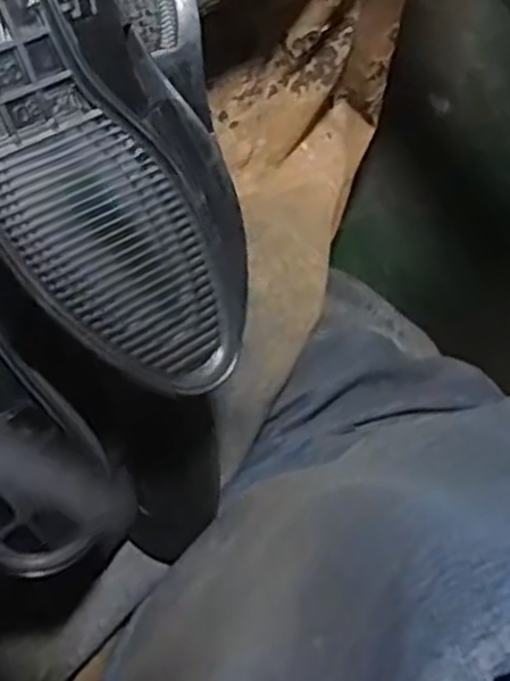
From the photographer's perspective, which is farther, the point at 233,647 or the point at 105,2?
the point at 105,2

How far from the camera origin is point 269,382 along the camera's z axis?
483 mm

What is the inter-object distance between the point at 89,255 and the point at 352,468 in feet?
0.492

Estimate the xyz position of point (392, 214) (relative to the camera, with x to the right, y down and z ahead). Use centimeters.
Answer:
(17.4, -16.3, 100.3)

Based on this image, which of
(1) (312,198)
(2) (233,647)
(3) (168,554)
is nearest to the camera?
(2) (233,647)

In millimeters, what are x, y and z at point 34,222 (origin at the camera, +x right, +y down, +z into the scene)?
(-99, -53, 338)

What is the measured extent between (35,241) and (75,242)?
19 mm

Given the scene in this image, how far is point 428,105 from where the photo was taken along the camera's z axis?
1.004 metres

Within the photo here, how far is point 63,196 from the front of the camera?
1.132ft

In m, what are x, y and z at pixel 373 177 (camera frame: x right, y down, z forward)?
(0.150, -0.209, 0.994)

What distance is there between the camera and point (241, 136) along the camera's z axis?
2.090 ft

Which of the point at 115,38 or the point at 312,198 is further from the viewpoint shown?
the point at 312,198

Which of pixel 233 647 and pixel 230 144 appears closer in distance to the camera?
pixel 233 647

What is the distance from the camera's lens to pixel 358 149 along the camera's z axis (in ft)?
2.510

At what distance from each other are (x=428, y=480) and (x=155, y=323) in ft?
0.443

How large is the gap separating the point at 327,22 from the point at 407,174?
458 mm

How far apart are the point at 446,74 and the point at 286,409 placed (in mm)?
684

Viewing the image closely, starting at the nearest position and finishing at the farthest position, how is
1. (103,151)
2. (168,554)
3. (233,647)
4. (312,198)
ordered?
(233,647)
(103,151)
(168,554)
(312,198)

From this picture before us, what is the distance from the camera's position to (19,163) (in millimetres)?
332

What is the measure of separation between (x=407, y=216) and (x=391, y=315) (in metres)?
0.394

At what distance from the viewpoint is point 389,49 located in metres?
0.651

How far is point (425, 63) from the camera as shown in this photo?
0.992m

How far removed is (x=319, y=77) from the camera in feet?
2.131
